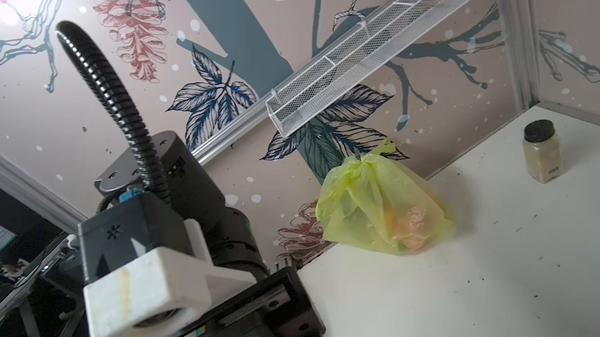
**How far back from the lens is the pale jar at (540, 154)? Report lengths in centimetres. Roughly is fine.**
approximately 52 centimetres

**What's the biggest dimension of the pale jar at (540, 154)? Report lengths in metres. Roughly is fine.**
approximately 0.11 metres

